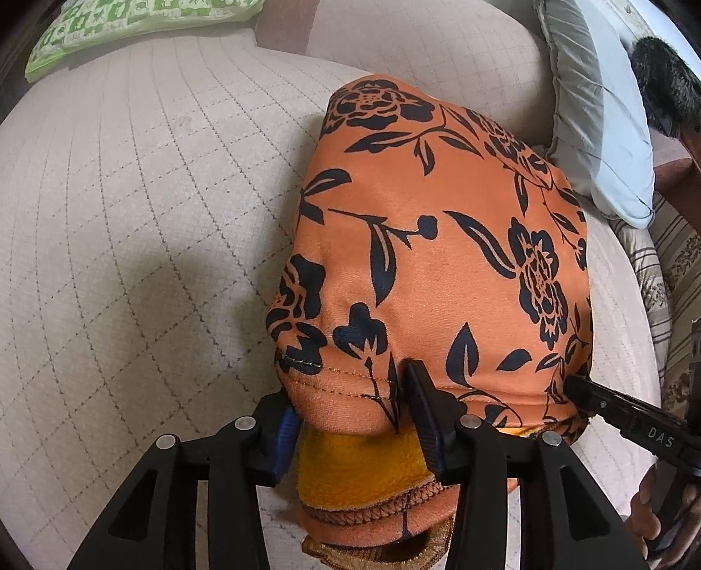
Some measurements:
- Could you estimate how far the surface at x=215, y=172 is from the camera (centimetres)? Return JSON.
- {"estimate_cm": 19.8}
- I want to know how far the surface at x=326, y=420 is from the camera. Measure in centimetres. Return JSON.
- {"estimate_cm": 9.0}
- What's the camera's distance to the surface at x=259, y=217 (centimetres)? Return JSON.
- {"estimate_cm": 19.1}
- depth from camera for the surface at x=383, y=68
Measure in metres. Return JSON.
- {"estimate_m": 0.305}
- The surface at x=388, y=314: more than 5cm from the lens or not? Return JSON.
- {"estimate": true}
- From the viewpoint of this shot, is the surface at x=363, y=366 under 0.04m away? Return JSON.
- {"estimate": false}
